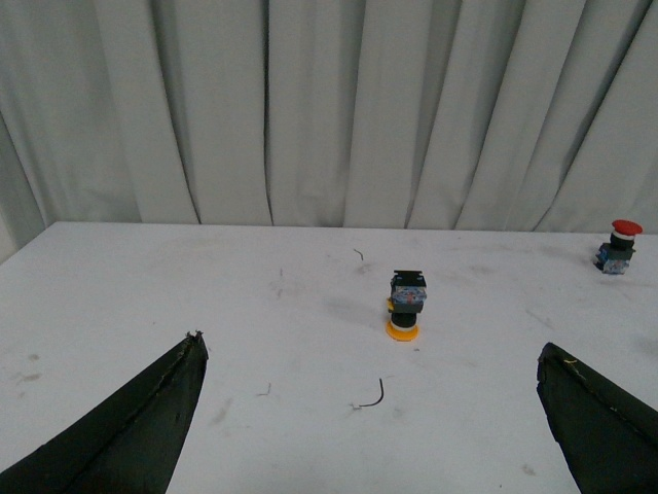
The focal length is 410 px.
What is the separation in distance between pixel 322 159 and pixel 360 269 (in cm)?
17.7

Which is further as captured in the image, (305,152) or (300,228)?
(300,228)

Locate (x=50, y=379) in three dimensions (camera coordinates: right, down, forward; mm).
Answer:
(-280, 127, 408)

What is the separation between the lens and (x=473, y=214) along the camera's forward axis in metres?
0.685

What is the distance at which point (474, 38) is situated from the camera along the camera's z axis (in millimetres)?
525

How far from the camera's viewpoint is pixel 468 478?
0.335 metres

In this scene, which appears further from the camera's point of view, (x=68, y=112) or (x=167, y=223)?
(x=167, y=223)

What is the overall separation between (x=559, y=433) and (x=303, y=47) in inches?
21.28

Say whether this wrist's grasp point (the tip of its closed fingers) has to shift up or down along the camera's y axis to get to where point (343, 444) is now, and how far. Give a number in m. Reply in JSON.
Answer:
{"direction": "down", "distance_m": 0.146}

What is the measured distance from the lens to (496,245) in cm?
67.5

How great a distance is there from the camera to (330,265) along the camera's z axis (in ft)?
1.981

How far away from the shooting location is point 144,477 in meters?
0.075

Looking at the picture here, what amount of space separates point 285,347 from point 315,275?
0.147m

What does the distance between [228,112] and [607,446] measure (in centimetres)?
58.2

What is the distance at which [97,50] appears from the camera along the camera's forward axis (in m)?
0.537

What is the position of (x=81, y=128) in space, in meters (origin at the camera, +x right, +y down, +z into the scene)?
(-0.362, -0.182, 0.594)

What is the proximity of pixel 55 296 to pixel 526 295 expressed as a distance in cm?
62.3

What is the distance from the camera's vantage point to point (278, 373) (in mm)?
424

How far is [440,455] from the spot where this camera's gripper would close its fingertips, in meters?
0.306

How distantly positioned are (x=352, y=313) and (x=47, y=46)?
52.4 cm

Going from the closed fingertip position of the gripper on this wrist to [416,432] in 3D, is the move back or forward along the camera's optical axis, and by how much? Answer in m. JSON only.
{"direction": "forward", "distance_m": 0.268}

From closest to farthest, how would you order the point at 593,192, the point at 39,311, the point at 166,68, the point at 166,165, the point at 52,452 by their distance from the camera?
1. the point at 52,452
2. the point at 39,311
3. the point at 166,68
4. the point at 166,165
5. the point at 593,192

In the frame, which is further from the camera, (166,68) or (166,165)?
(166,165)

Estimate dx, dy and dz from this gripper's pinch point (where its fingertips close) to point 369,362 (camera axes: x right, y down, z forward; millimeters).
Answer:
(34, 97, 340)

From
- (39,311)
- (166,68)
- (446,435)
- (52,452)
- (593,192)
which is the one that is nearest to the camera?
(52,452)

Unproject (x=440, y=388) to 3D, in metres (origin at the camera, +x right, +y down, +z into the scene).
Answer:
(0.113, 0.137, 0.415)

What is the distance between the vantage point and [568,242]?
0.691 meters
